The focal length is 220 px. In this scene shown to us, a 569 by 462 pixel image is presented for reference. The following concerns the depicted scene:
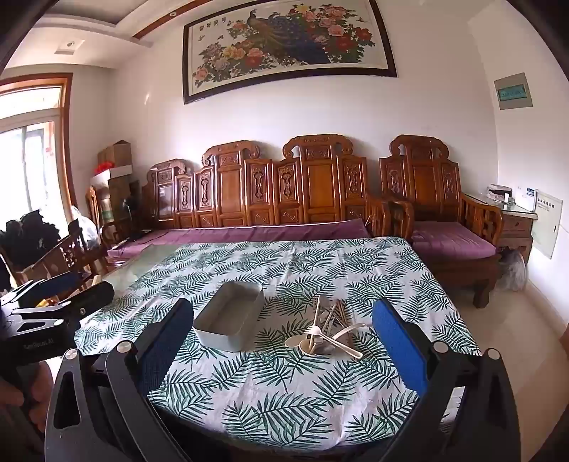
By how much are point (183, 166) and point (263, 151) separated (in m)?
0.753

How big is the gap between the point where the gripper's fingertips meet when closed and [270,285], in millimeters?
553

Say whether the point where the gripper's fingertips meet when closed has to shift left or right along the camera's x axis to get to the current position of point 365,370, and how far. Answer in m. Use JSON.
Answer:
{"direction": "right", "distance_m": 0.156}

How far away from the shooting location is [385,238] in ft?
2.999

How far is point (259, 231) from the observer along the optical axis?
1495mm

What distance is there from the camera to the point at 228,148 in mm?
1622

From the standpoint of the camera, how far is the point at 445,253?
2.962ft

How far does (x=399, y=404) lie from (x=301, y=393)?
0.585ft

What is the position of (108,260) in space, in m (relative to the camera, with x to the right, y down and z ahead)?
(-1.542, 0.179, 1.479)

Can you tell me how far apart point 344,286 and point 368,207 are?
1020mm

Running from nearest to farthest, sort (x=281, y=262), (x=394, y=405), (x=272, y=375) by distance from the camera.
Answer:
(x=394, y=405)
(x=272, y=375)
(x=281, y=262)

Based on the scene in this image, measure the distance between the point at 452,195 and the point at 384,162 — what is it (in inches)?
24.07

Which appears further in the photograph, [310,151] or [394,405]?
[310,151]

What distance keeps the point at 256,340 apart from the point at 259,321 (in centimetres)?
6.7

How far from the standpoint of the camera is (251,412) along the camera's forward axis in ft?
0.938

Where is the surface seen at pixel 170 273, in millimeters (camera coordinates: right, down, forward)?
(-455, 136, 793)

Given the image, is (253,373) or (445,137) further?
(445,137)

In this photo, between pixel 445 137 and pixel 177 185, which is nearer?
pixel 445 137

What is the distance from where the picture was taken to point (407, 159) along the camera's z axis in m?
1.355

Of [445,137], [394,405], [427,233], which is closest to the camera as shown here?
[394,405]

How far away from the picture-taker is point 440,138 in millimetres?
1268

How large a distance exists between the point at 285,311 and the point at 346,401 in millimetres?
293

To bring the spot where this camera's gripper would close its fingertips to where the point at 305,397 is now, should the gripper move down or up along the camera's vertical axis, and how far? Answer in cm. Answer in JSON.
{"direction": "down", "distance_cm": 23.9}

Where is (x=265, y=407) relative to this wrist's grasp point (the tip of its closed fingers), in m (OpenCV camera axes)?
(-0.031, 0.250, 0.166)

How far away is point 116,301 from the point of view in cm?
60.9

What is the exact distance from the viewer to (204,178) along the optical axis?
1.730m

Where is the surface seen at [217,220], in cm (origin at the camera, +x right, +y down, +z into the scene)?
(-54.4, -16.1, 174.7)
